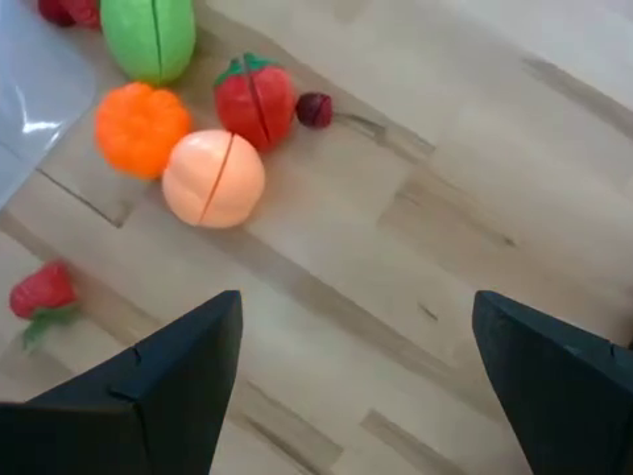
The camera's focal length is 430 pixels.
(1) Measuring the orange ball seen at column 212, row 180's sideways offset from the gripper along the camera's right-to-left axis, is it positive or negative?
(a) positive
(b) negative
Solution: a
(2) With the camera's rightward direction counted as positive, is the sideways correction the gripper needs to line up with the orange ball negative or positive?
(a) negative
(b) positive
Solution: a
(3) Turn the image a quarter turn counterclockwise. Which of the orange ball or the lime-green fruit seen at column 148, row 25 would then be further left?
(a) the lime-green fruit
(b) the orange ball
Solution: a
